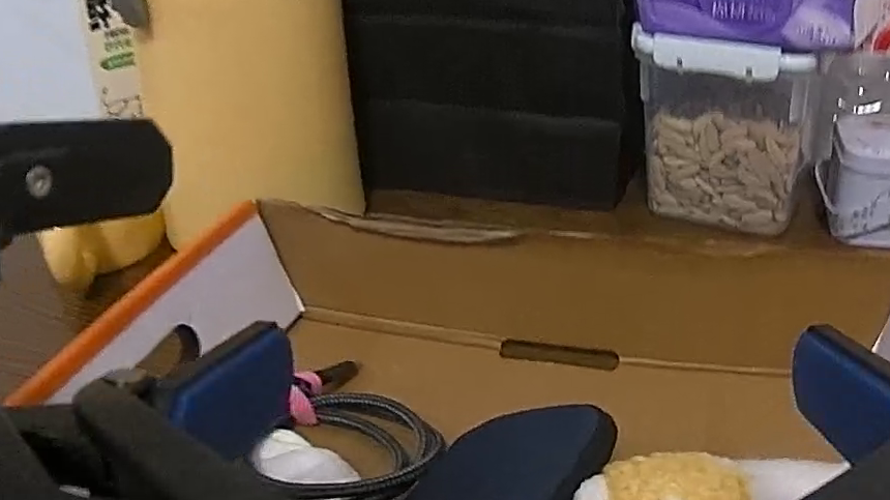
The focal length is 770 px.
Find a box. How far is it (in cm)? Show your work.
Location: (730, 113)
Opposite edges: (646, 122), (808, 146)
Span in the image = √((808 − 646)² + (146 − 122)²) = 164 px
Real span ≈ 10.3 cm
Depth = focal length × real span / span in the image = 770 × 10.3 / 164 = 48.4 cm
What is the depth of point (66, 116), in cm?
80.6
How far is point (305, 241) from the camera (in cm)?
37.8
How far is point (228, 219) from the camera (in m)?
0.352
